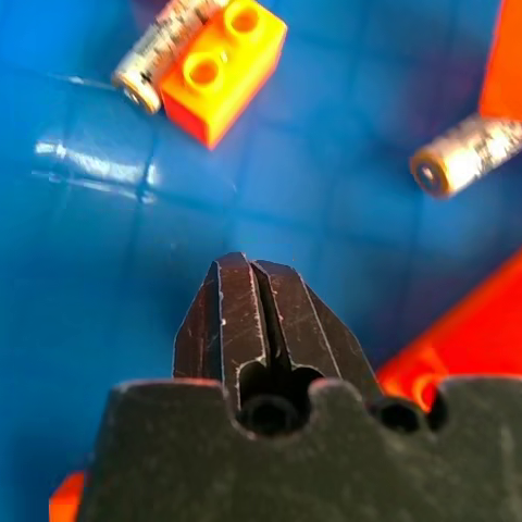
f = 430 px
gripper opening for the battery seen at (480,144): 15 millimeters
